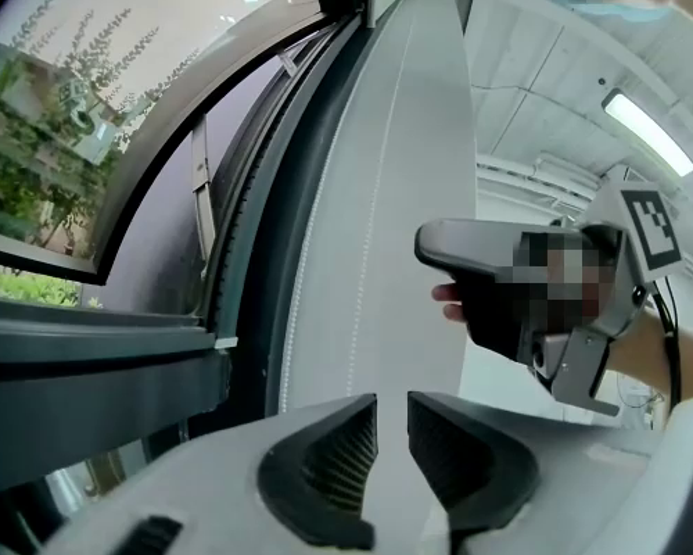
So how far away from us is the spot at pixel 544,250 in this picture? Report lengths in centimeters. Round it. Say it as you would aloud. Eight centimetres
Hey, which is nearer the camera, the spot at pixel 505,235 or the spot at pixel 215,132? The spot at pixel 505,235
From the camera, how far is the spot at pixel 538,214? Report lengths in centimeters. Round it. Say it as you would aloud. One hundred fifty-four centimetres
